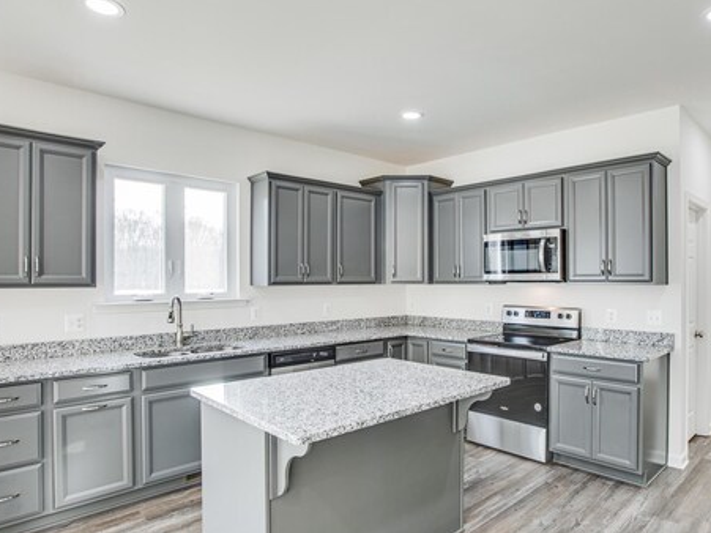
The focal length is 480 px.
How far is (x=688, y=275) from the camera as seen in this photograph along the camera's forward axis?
11.8 ft

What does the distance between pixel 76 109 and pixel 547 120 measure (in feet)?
11.9

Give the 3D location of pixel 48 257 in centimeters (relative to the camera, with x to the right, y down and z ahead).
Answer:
(-194, -5, 328)

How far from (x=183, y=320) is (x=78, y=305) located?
0.74m

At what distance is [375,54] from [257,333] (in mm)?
2633

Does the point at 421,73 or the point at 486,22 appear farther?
the point at 421,73

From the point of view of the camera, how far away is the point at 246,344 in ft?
13.3

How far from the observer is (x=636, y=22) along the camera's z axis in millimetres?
2401

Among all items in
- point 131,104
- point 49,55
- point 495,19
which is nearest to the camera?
point 495,19

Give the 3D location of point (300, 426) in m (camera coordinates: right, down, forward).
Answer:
(-0.19, 0.57, 1.71)

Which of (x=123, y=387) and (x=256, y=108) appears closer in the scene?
(x=123, y=387)

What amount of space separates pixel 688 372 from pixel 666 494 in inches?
43.4

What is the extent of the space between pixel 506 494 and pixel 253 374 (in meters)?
2.04

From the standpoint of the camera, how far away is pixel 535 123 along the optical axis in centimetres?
406

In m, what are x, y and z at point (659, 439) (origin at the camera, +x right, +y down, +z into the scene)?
(2.35, 1.33, 3.39)

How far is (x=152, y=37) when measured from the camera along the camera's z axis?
2.83m

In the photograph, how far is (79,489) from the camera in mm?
3035

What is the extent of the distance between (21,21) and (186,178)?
1.61m

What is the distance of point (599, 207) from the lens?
362 cm

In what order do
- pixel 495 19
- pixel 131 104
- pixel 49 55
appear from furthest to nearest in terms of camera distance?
1. pixel 131 104
2. pixel 49 55
3. pixel 495 19

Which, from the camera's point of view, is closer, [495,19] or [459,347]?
[495,19]

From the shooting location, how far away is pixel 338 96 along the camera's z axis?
11.9ft

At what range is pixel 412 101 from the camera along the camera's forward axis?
366cm
